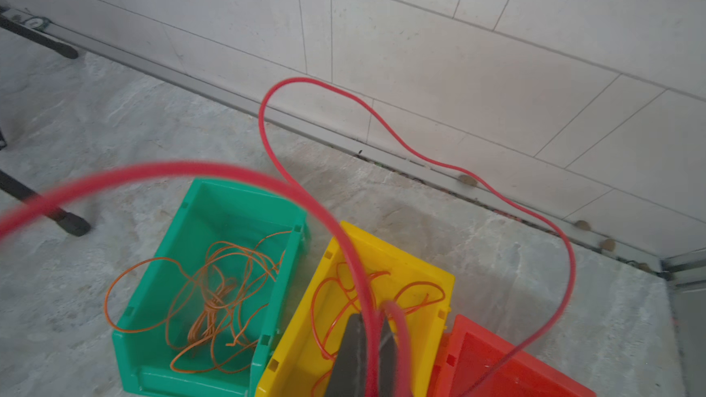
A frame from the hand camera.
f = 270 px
**Question:** Sideways distance, fingertips to the green bin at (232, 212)? Roughly is fine.
**Answer:** 0.16 m to the left

**Question:** Estimate how much forward motion is left before the fingertips draw even with the green bin. Roughly is fine.
**Answer:** 0.21 m

